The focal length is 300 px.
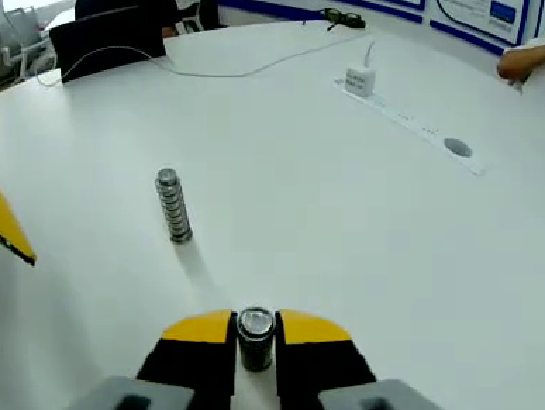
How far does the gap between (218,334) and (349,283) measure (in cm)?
11.9

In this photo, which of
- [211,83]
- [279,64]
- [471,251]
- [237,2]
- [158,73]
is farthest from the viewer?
[237,2]

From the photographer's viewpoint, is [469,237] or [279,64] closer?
[469,237]

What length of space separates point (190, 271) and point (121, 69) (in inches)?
18.56

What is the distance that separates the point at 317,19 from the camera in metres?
2.392

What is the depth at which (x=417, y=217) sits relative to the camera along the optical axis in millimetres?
227

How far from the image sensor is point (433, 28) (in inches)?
62.38

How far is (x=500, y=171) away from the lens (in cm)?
28.3

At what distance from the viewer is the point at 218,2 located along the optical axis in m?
3.535

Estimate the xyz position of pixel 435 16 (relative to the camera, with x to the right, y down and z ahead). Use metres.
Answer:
(1.161, -1.253, 1.509)

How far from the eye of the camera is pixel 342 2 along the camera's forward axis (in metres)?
2.061

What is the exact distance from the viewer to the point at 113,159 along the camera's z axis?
10.45 inches

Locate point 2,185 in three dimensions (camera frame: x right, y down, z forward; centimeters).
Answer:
(-29.7, -1.1, 22.5)

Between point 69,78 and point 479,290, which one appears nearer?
point 479,290

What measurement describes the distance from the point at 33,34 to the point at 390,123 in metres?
2.544

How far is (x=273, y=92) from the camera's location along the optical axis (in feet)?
1.277

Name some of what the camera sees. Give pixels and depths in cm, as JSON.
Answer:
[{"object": "pin", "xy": [255, 341], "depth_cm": 11.0}]

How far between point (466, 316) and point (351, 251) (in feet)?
0.326
